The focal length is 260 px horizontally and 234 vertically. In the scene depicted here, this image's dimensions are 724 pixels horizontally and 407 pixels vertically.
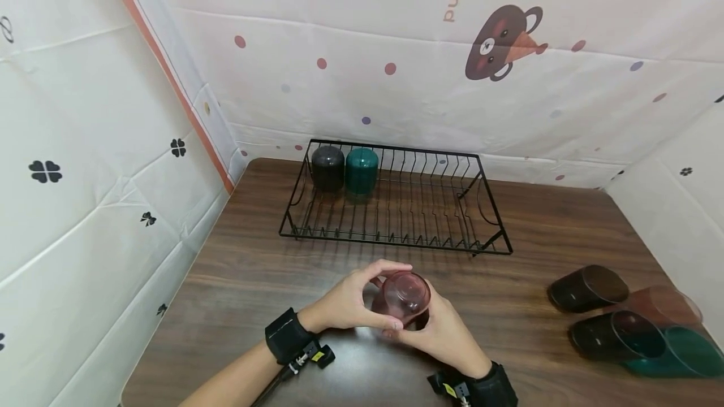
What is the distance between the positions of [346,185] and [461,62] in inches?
13.61

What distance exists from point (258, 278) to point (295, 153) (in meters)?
0.353

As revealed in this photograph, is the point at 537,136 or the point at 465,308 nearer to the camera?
the point at 465,308

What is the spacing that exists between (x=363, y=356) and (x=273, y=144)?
1.819ft

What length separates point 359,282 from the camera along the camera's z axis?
381 mm

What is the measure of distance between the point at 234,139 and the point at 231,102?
137mm

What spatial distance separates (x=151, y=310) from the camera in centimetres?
52.8

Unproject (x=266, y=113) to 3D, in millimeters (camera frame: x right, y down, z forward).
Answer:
(-210, -217, 584)

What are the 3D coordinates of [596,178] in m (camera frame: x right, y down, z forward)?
(0.626, -0.068, 0.695)

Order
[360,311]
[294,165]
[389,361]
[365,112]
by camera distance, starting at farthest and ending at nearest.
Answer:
1. [294,165]
2. [365,112]
3. [389,361]
4. [360,311]

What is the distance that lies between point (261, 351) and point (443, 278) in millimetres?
352

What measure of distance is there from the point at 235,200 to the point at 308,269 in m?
0.264

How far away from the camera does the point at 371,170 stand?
1.867ft

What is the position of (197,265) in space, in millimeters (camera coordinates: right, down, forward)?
(-319, 140, 512)

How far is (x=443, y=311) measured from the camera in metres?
0.384

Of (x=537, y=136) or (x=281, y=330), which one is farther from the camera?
(x=537, y=136)

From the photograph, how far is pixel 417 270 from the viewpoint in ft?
1.779

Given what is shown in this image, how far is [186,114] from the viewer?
0.460m

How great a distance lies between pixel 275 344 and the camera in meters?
0.351

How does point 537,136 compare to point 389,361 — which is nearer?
point 389,361

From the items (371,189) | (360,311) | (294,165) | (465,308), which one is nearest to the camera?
(360,311)

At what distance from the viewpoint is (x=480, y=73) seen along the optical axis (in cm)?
46.3

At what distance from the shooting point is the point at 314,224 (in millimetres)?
585
